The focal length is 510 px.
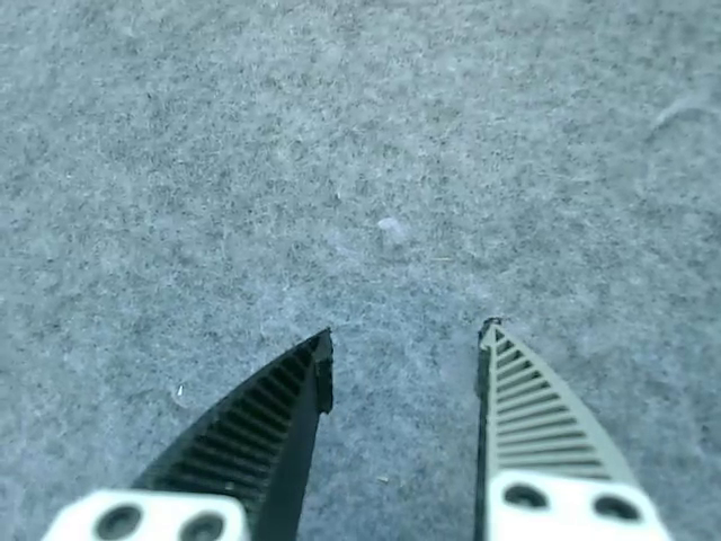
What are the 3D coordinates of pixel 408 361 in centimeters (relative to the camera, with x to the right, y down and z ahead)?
(1.4, 2.6, 14.5)

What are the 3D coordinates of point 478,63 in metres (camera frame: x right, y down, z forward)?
(0.036, -0.064, 0.156)

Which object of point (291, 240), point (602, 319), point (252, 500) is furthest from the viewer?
point (291, 240)

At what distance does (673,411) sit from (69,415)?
0.579 ft

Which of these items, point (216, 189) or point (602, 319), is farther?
point (216, 189)

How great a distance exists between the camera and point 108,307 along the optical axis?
16.9cm

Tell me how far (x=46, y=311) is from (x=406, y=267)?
4.82 inches

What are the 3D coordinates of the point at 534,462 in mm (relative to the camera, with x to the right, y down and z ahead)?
(28, 31, 83)

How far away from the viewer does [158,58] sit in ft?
0.599

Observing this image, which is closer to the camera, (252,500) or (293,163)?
(252,500)

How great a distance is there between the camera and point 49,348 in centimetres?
17.0

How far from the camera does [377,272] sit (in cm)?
15.0

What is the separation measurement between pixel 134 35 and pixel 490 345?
0.547ft

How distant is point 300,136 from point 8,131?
0.378 ft

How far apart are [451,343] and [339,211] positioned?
0.052 m

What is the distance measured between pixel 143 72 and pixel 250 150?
0.054m

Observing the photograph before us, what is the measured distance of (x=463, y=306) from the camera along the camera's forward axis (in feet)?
0.475

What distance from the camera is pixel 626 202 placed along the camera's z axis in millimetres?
141

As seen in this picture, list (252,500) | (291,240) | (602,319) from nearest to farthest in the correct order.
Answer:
(252,500)
(602,319)
(291,240)

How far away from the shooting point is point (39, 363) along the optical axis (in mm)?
169

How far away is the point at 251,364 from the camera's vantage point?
6.07 inches

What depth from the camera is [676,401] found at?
13.0 cm
